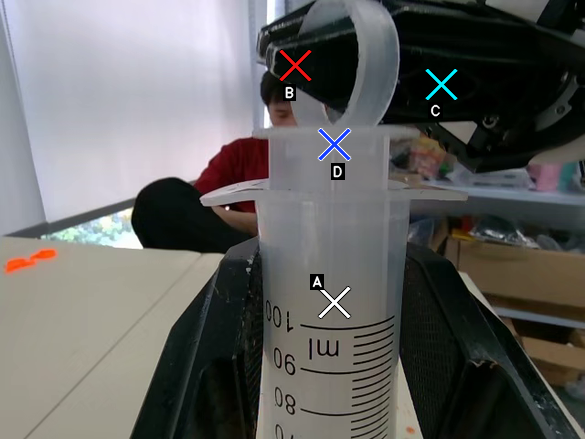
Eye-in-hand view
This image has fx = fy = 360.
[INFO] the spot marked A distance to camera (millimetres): 79
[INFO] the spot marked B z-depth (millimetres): 79
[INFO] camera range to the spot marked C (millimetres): 92
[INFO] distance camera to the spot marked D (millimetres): 78
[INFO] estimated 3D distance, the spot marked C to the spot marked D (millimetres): 38
